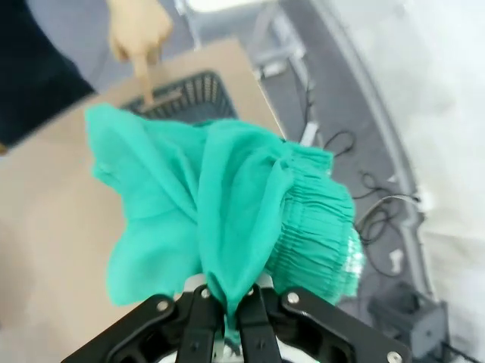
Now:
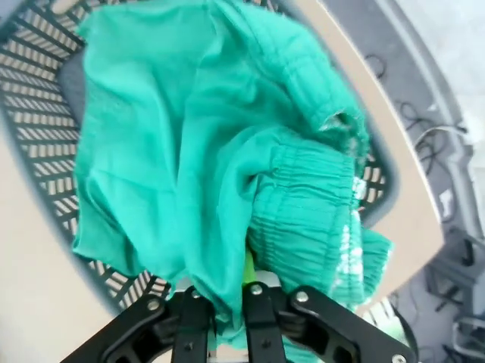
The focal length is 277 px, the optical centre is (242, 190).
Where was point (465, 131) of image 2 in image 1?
[418, 201]
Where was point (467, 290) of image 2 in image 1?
[407, 335]
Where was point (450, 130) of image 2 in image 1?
[406, 199]
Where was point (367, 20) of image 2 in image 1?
[346, 100]
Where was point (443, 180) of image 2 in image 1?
[395, 241]
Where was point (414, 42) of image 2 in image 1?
[384, 121]
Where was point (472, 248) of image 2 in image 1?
[418, 302]
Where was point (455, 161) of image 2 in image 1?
[408, 226]
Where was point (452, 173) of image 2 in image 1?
[404, 236]
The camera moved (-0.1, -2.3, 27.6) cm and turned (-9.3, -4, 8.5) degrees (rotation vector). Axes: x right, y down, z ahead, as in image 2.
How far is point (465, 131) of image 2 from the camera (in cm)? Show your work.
In image 1: (418, 201)
Lens distortion: too large to triangulate
Depth ≈ 107.5 cm
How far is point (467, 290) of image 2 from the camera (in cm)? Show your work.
In image 1: (407, 335)
Lens distortion: too large to triangulate
Depth ≈ 91.0 cm
